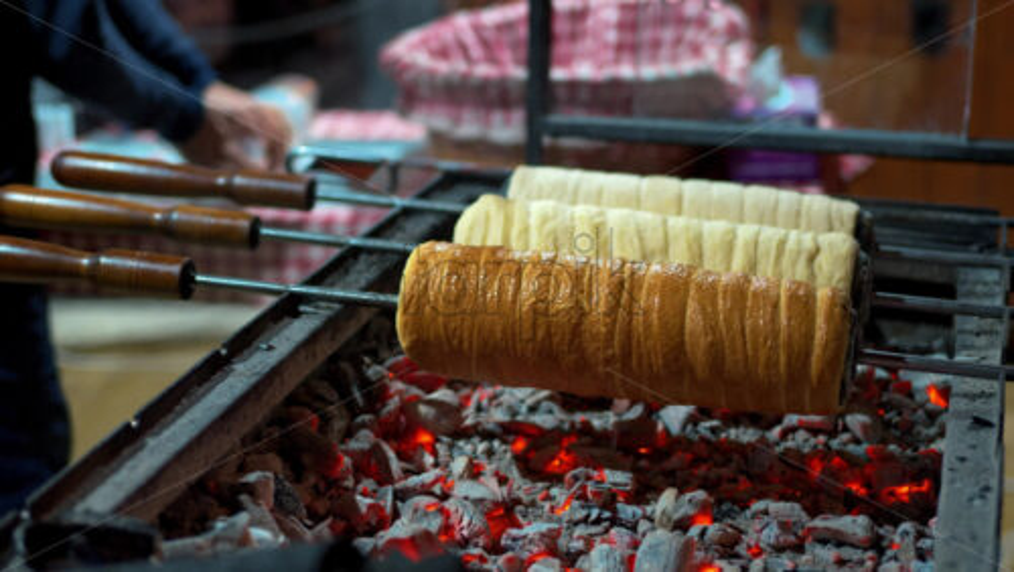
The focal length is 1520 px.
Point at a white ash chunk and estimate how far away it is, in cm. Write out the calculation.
Pixel: (842, 530)
Edge pixels: (806, 528), (875, 532)
Size in the image = √((875 − 806)² + (532 − 528)²) = 69 px
Physical size ≈ 4.0 cm
Depth = focal length × physical size ÷ size in the image = 1520 × 4.0 ÷ 69 = 88.1 cm
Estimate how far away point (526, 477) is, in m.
0.96
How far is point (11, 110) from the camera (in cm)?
124.0
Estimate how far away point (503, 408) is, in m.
1.03
